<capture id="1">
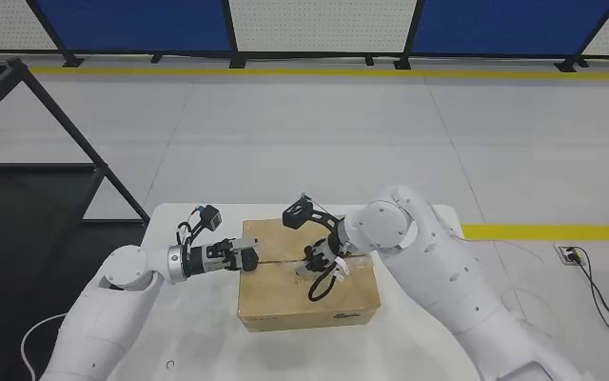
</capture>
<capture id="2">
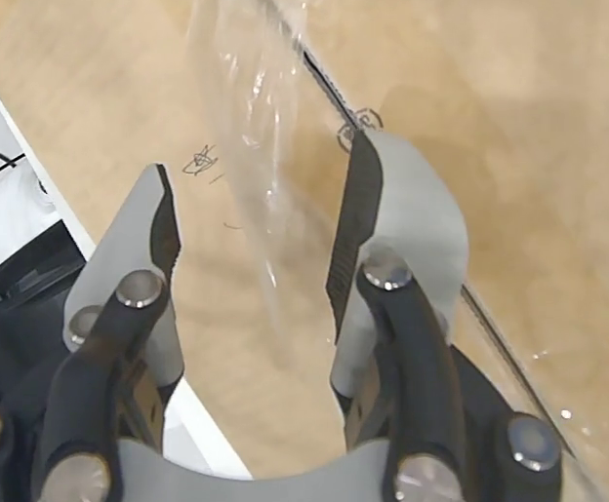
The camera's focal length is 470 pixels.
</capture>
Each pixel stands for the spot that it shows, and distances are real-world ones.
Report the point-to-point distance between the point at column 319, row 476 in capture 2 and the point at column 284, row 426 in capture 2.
5.4 inches
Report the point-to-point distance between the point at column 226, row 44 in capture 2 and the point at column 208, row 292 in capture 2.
3.7 inches
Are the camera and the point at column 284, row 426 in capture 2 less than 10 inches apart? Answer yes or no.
Yes.
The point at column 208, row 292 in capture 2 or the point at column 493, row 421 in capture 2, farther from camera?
It's the point at column 208, row 292 in capture 2.
